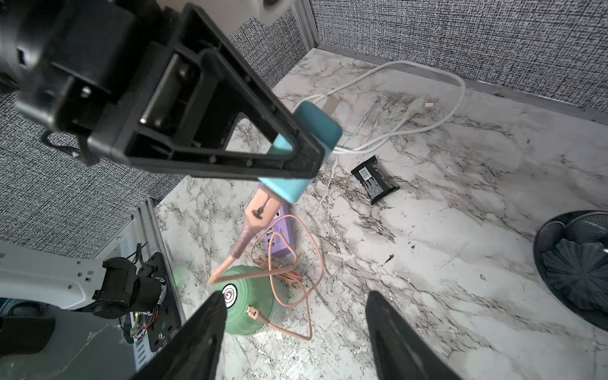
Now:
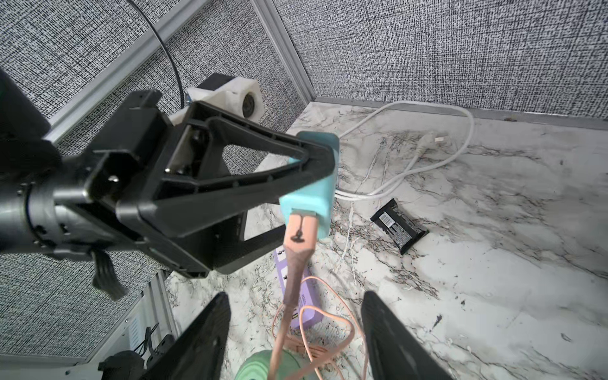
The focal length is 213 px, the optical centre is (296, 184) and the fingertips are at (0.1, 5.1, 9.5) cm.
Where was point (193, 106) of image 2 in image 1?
[188, 17]
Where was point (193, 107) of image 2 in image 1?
[187, 20]
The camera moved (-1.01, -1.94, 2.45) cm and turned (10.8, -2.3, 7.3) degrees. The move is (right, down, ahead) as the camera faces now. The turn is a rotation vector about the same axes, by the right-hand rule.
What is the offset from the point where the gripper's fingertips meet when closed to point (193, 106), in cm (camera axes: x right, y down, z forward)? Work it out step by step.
In image 1: (188, 17)
Lens distortion: small, but non-square pixels can throw off triangulation
Estimated depth ≈ 11.8 cm
Right of the camera ≈ -5.7 cm
Down from the camera ≈ -4.0 cm
Offset = (right, down, depth) - fingertips = (-5.7, -4.0, 11.8) - (0.1, 5.1, 9.5) = (-5.8, -9.1, 2.3) cm
Between the fingers? no
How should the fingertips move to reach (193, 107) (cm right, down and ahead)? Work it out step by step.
In image 1: (187, 20)
Lens distortion: small, but non-square pixels can throw off triangulation
Estimated depth ≈ 11.8 cm
Right of the camera ≈ -5.7 cm
Down from the camera ≈ -4.0 cm
Offset = (right, down, depth) - fingertips = (-5.7, -4.0, 11.8) - (0.1, 5.1, 9.5) = (-5.8, -9.1, 2.3) cm
Between the fingers? no
